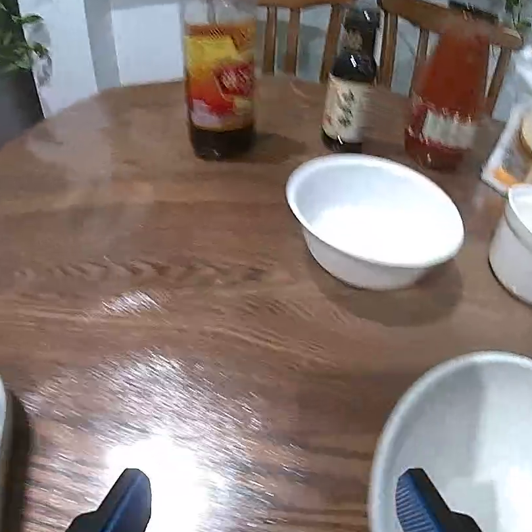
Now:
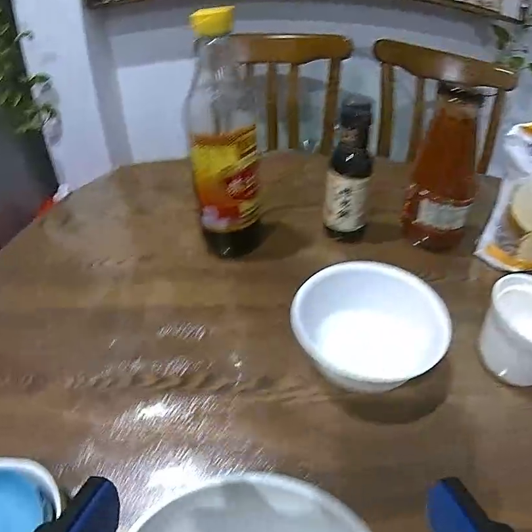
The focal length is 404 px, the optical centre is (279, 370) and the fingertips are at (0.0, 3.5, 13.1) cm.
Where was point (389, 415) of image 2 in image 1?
[394, 316]
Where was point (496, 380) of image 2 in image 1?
[509, 295]
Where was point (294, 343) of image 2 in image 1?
[286, 235]
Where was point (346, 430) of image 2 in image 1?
[344, 329]
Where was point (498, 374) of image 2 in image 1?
[511, 289]
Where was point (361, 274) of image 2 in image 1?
[363, 169]
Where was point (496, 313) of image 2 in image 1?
[511, 219]
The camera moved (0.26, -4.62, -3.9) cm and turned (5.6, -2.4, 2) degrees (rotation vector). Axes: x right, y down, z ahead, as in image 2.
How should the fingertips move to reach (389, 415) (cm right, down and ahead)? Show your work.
In image 1: (394, 316)
Lens distortion: small
With the camera's turn undone = (394, 316) rotated by (-5.6, 2.4, -2) degrees = (410, 351)
Shift in y = 351 - 415 = -64 px
Pixels from centre = 351 - 370 = -19 px
Depth = (focal length * move down - pixels from centre * move ahead) / shift = (404 * (-4.62) - (-19) * (-3.9)) / (-64) = (-1866.48 - 74.1) / (-64) = -1940.58 / (-64) = 30.3 cm
Right of the camera ≈ 8.5 cm
Down from the camera ≈ 3.5 cm
Offset = (right, down, depth) - fingertips = (8.5, 3.5, 30.3) - (0.0, 3.5, 13.1) = (8.5, 0.0, 17.2) cm
Between the fingers? no
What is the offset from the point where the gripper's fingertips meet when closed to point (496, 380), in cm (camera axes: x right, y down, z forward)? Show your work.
In image 1: (509, 295)
Lens distortion: too large to triangulate
Depth by eye ≈ 31.2 cm
Right of the camera ≈ 18.6 cm
Down from the camera ≈ 0.9 cm
Offset = (right, down, depth) - fingertips = (18.6, 0.9, 31.2) - (0.0, 3.5, 13.1) = (18.6, -2.6, 18.1) cm
Between the fingers? no
